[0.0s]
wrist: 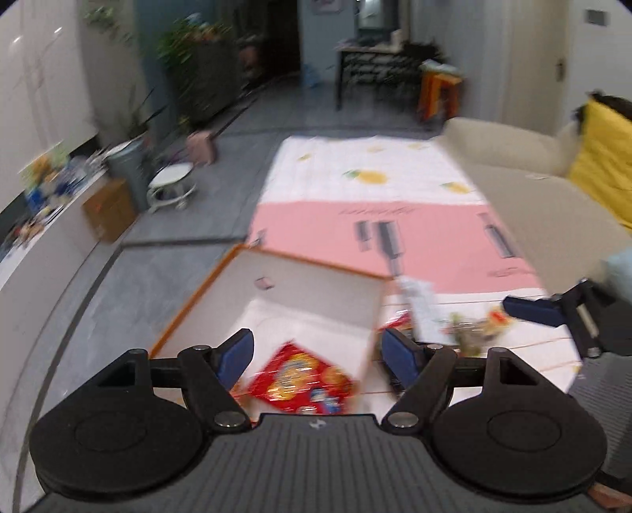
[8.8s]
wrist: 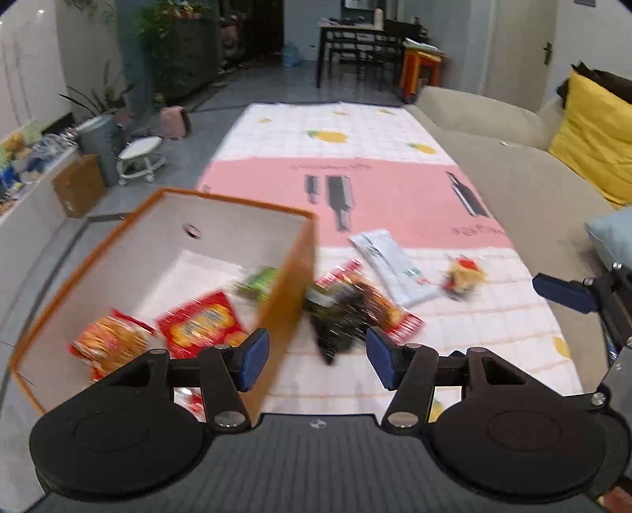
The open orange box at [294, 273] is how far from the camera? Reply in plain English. The open orange box at [294, 273] sits about 257 mm away.
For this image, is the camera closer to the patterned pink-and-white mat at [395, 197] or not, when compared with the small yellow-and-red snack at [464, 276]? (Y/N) N
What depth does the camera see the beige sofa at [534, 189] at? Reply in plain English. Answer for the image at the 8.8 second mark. Approximately 561 mm.
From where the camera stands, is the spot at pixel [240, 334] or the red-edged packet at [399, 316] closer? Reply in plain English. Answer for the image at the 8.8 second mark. Should be the spot at pixel [240, 334].
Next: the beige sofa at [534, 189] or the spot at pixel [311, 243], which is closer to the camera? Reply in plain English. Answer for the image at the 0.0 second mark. Should be the spot at pixel [311, 243].
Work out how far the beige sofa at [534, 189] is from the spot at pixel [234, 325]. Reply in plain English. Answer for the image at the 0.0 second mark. Somewhere around 905 mm.
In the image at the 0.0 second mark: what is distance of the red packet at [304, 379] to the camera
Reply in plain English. 311 mm, roughly.
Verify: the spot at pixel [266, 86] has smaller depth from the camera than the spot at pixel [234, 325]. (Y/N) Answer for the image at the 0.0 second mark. N
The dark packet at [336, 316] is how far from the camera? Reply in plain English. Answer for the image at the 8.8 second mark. Somewhere near 302 mm.
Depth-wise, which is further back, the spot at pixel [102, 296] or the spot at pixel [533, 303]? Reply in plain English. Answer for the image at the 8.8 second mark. The spot at pixel [533, 303] is the more distant one.
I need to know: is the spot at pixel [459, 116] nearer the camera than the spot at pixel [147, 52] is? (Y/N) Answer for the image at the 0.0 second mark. N
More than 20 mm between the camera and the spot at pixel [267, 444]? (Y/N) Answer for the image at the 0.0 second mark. Y
